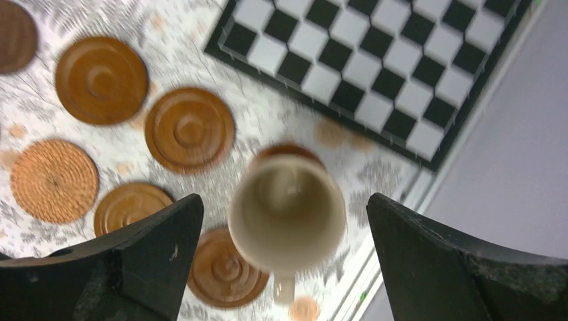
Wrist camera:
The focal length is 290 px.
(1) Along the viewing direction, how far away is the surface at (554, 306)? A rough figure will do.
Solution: Depth: 50 mm.
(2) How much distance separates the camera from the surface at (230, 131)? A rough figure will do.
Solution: Maybe 356 mm.
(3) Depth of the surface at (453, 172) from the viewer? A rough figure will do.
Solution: The depth is 356 mm.
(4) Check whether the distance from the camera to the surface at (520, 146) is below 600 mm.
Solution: Yes.
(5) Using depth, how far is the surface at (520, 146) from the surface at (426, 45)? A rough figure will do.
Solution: My estimate is 156 mm.
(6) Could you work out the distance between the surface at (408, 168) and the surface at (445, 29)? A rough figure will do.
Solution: Just about 172 mm.
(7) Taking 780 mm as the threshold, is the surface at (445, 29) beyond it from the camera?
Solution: No.
